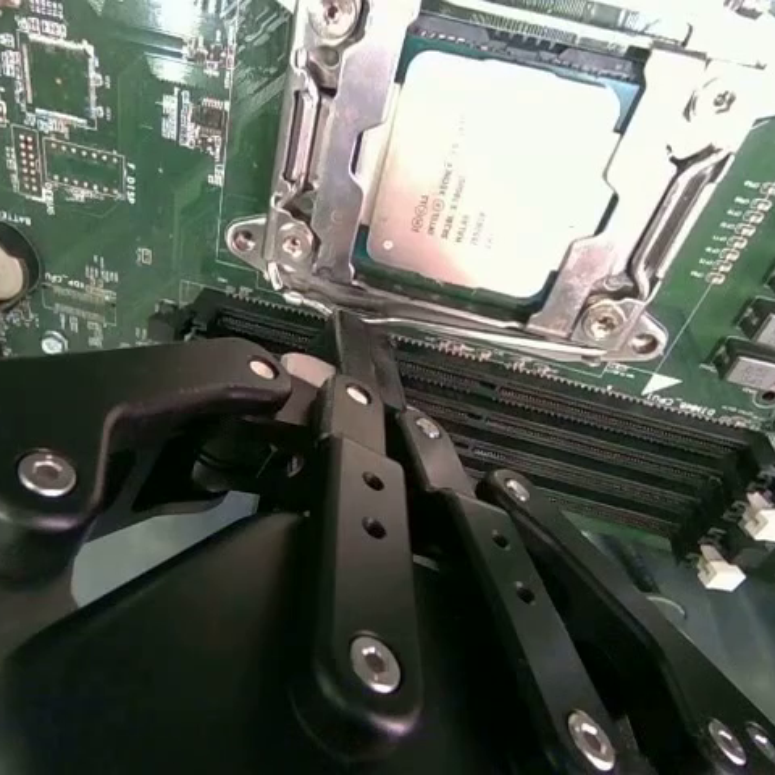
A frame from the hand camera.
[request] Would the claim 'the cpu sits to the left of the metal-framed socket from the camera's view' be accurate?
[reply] No.
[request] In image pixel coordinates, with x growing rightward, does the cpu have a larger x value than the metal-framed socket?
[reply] Yes.
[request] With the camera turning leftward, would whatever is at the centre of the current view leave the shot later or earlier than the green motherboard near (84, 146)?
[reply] Earlier.
